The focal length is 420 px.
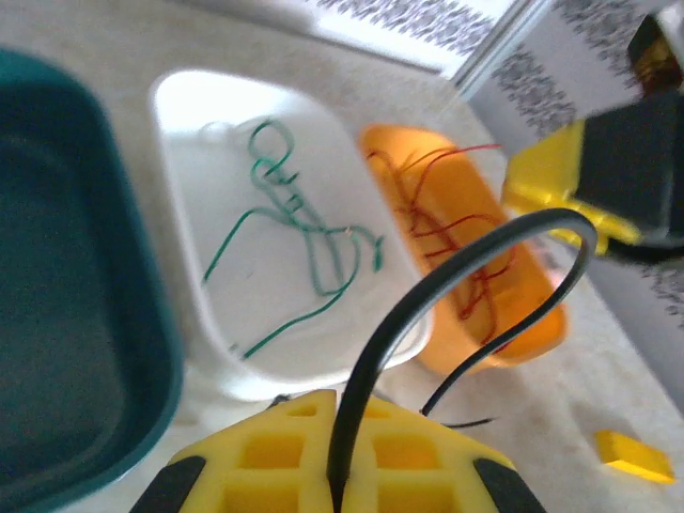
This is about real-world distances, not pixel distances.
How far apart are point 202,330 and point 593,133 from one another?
0.647 ft

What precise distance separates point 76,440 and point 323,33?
22.68 inches

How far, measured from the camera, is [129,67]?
36.9 centimetres

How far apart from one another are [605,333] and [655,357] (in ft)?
0.452

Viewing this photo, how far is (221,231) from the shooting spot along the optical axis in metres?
0.319

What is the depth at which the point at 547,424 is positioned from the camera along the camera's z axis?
388mm

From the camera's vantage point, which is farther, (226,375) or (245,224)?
(245,224)

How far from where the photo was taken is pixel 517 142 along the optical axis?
0.732m

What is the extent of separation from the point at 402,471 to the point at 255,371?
0.511 ft

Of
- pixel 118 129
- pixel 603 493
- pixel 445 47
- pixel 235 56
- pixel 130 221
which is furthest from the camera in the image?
pixel 445 47

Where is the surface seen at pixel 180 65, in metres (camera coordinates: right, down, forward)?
(-0.150, -0.188, 0.404)

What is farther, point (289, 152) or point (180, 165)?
point (289, 152)

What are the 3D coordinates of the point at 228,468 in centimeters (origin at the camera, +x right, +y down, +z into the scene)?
(-1.6, 3.1, 6.1)

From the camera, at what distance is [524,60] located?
2.327ft

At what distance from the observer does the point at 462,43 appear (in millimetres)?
717

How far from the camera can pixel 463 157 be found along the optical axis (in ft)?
1.482

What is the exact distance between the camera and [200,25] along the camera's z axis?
45.7 centimetres
